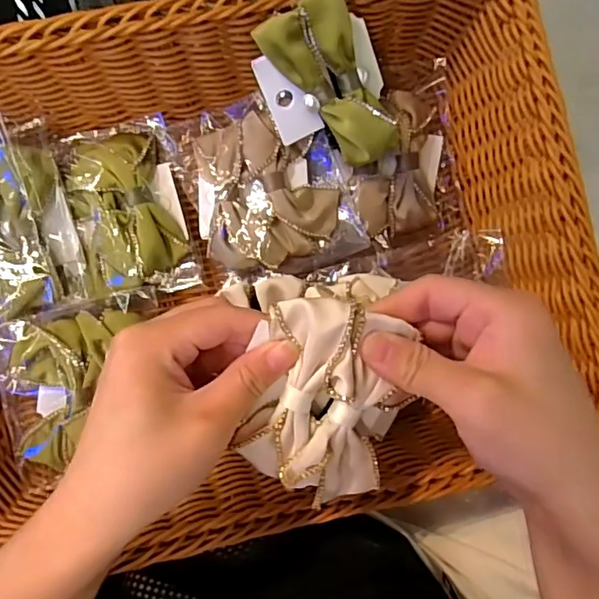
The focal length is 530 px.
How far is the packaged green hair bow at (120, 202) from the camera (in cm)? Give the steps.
Edge pixels: (116, 130), (161, 292)
Real span ~ 10.4 cm
Apparent span = sqrt((161 - 116)**2 + (292 - 130)**2) = 168 px
Distance = focal length * real span / apparent span = 530 * 10.4 / 168 = 32.8 cm
